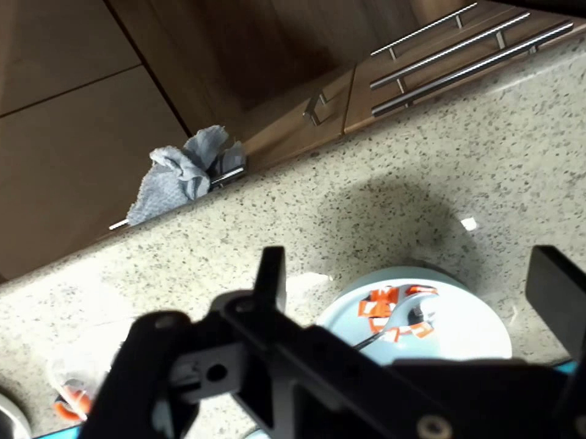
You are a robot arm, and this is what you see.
Looking at the spot at (561, 298) and the spot at (212, 75), what sits nearer the lens is the spot at (561, 298).
Of the spot at (522, 30) and the spot at (236, 122), nearest the camera position is the spot at (522, 30).
The depth of the spot at (144, 127) is 1098 mm.
The segment joining the spot at (235, 18) and the spot at (561, 298) has a length of 1214 mm.
From where the picture was taken, the spot at (235, 18) is about 1190 mm away.
The distance between the lens and the spot at (256, 417) is 109 mm.
Straight-line distance, the spot at (144, 127) to the spot at (236, 122): 217 mm.
